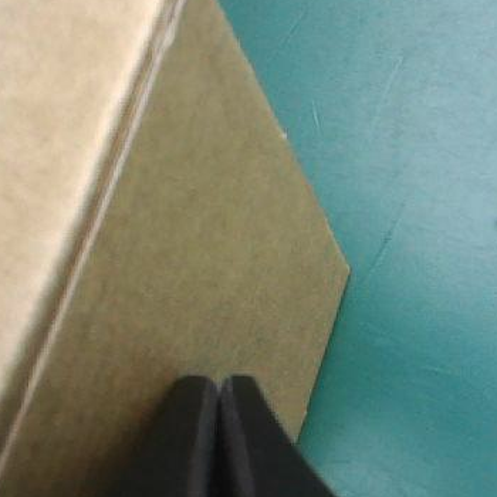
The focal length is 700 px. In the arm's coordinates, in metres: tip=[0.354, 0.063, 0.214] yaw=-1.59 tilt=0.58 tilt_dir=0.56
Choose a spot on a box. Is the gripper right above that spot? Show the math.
Box: at (37, 210)
Where the gripper would land: (341, 376)
Offset right in the image ≈ -0.008 m
Offset up in the image ≈ 0.031 m
Image right, in the arm's axes = (cos(yaw), sin(yaw)) = (cos(-1.59), sin(-1.59)) = (-0.019, -1.000)
Image up, in the arm's axes = (-sin(yaw), cos(yaw)) = (1.000, -0.019)
Move = offset right * image right + offset up * image up = -0.008 * (-0.019, -1.000) + 0.031 * (1.000, -0.019) = (0.031, 0.007) m
Goal = tip + move = (0.354, 0.063) + (0.031, 0.007) = (0.385, 0.070) m
Length of the move = sqrt(0.031^2 + 0.007^2) = 0.032 m
Lined up (within 0.02 m)? 0.032 >= 0.02, so no
